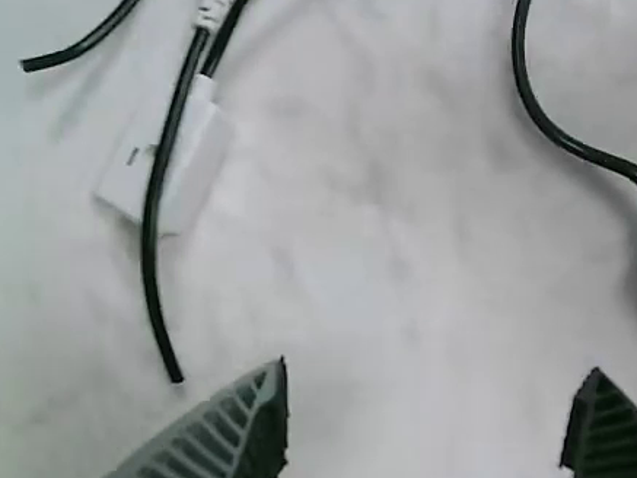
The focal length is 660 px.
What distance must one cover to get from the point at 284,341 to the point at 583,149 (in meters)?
0.11

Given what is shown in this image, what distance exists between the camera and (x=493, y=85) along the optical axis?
19.9 centimetres

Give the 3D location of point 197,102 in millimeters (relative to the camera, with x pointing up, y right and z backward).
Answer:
(44, -39, -214)

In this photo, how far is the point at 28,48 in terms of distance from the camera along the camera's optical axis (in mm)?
232

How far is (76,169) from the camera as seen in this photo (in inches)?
8.99

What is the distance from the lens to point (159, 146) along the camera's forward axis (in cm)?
20.9

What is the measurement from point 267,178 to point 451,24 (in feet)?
0.24

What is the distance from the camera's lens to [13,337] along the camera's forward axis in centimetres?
23.4

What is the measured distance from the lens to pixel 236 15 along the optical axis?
21.5 centimetres

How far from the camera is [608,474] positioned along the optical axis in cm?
9.9

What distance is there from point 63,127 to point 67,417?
0.10m

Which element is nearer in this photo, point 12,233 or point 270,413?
point 270,413

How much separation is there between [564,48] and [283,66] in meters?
0.08

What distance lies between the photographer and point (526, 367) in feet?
0.65

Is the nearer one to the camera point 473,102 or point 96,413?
point 473,102

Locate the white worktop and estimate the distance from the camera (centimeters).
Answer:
(416, 203), 20.4 centimeters

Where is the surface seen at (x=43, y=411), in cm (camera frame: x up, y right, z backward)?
(-6.1, -9.7, -23.2)

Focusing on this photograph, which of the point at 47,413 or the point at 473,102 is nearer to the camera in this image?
the point at 473,102
